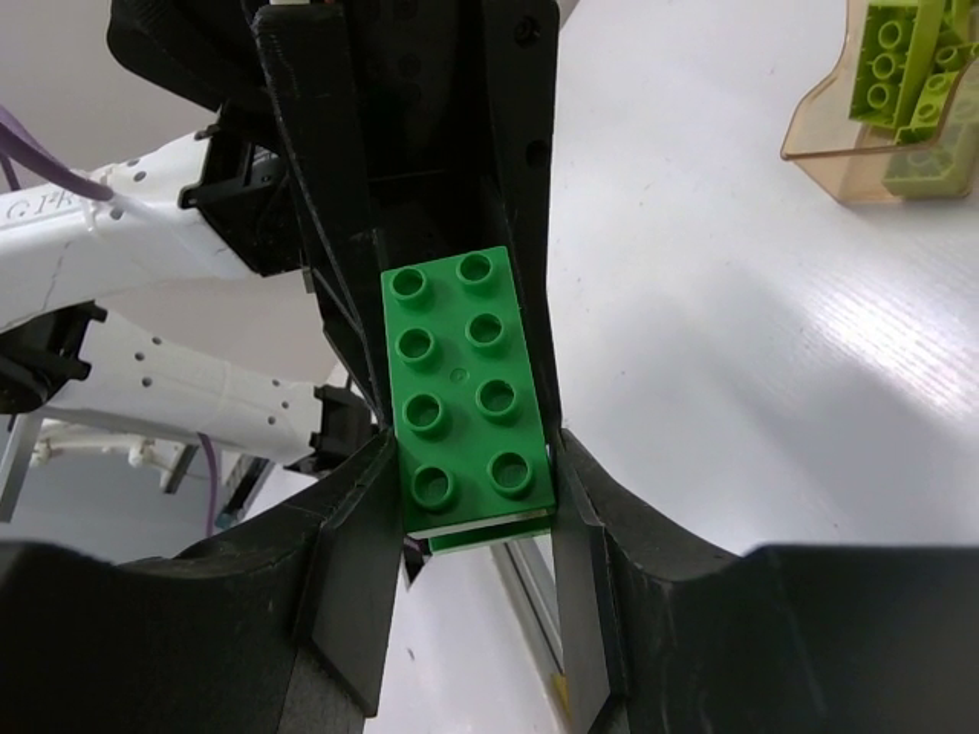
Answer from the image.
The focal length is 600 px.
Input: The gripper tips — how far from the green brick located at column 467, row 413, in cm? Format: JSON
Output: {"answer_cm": 1.9}
